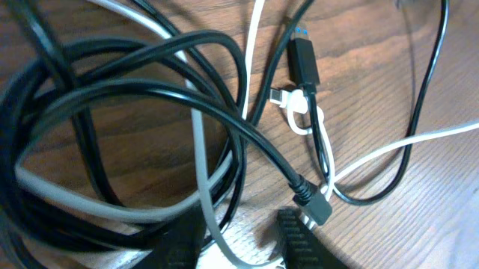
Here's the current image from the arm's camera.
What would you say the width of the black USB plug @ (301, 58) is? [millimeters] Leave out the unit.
16
